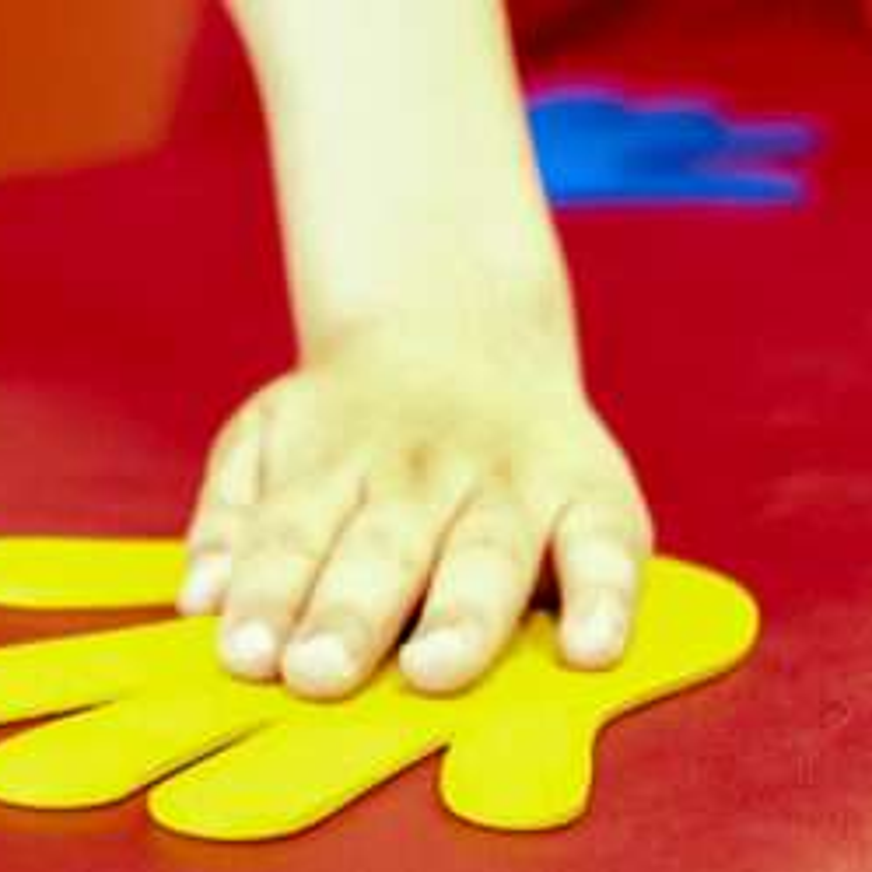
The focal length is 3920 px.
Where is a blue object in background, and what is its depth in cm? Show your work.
Pixel: (663, 152)
Endpoints: (537, 141), (800, 166)
Apparent size = √((800 − 537)² + (166 − 141)²) = 264 px
Actual size ≈ 7.3 cm
Depth = focal length × actual size / apparent size = 3920 × 7.3 / 264 = 108.4 cm
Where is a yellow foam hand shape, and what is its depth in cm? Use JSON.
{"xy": [274, 730], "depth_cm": 64.3}
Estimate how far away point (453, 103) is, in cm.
78.5
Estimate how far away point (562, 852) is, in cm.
61.0
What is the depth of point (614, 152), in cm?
109.0
